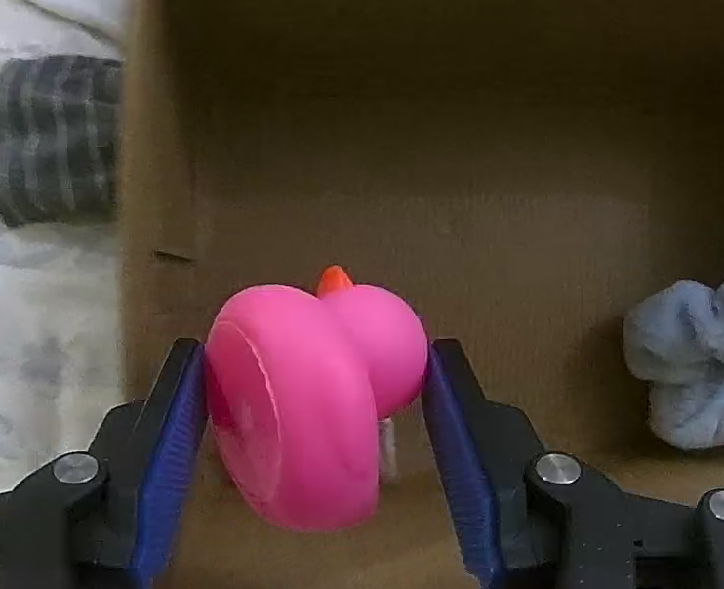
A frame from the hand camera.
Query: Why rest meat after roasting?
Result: Resting lets the juices settle through the meat, so less runs out when it is cut.
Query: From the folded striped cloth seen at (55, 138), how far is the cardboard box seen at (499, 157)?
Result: 20.7 centimetres
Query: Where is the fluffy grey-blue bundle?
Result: It is inside the cardboard box, on the right side.
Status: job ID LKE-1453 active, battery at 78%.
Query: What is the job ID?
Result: LKE-1453
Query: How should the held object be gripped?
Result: Squeeze it gently from both sides, as its smooth, rounded surface could slip or deform.
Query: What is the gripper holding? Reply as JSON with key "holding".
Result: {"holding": "pink toy with an orange tip"}
